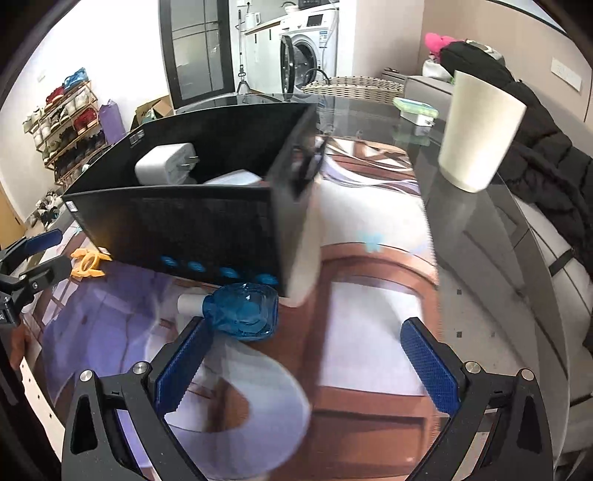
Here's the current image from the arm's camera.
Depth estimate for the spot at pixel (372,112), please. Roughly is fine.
36 centimetres
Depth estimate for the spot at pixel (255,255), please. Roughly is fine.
10 centimetres
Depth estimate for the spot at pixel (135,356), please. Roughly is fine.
10 centimetres
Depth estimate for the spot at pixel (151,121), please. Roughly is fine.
15 centimetres
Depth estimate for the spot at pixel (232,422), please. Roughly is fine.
8 centimetres
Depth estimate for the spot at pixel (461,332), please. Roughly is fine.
11 centimetres
